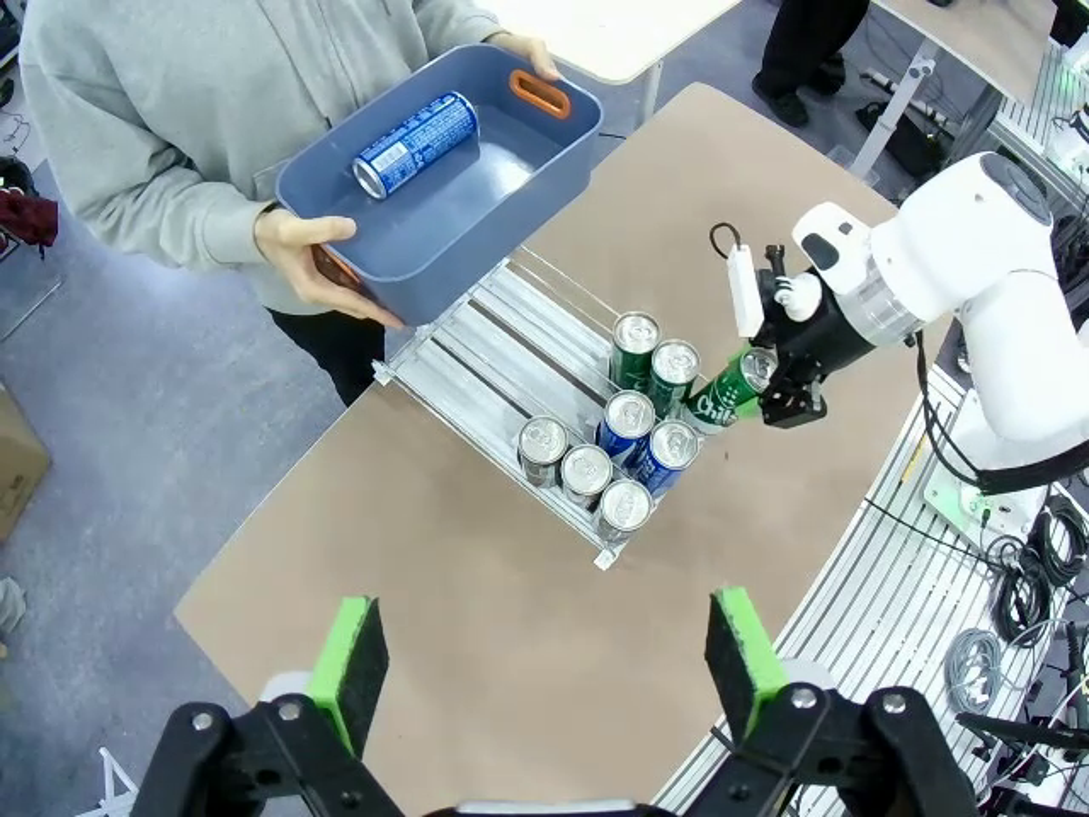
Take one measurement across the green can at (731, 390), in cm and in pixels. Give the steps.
Physical size ≈ 4.5 cm
Edges: (719, 376), (748, 409)
Size in the image = √((748 - 719)² + (409 - 376)²) = 44 px
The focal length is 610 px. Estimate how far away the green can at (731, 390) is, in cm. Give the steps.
Depth = focal length × physical size / size in the image = 610 × 4.5 / 44 = 62.4 cm
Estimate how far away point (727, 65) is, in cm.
223.9
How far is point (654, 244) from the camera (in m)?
0.848
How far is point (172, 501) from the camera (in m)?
1.592
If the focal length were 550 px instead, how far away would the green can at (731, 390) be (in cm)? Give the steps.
Depth = focal length × physical size / size in the image = 550 × 4.5 / 44 = 56.2 cm
